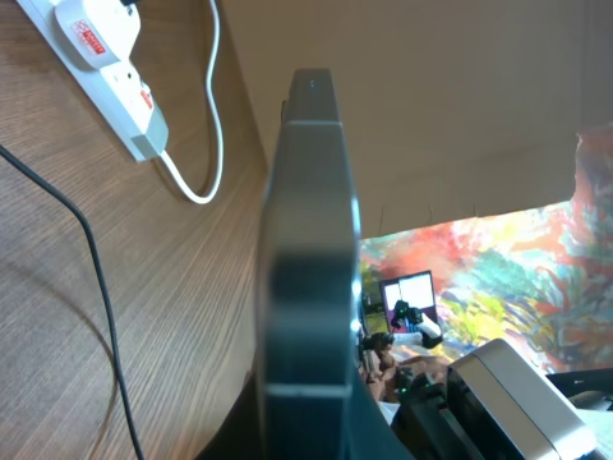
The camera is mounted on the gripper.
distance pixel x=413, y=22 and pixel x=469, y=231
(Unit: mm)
1935 mm
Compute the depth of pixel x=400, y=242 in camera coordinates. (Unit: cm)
254 cm
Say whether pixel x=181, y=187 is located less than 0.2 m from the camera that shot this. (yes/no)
No
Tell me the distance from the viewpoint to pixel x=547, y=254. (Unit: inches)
99 in
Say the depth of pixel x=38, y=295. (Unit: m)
0.26 m
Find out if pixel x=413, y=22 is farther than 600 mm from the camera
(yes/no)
Yes
